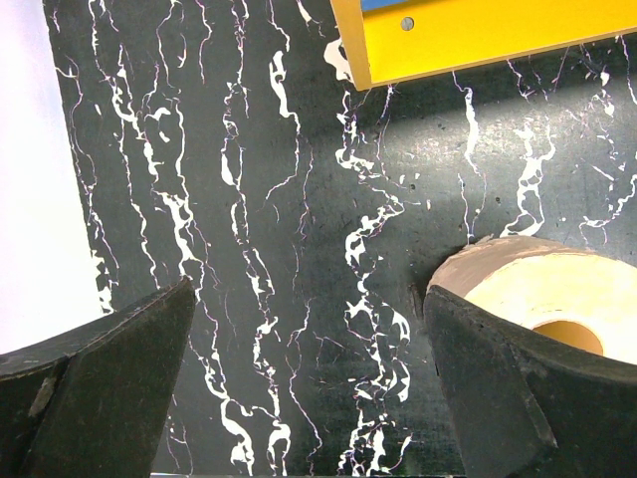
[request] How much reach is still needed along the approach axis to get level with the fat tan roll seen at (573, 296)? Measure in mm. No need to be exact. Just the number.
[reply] 24
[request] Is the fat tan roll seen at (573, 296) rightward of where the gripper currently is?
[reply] Yes.
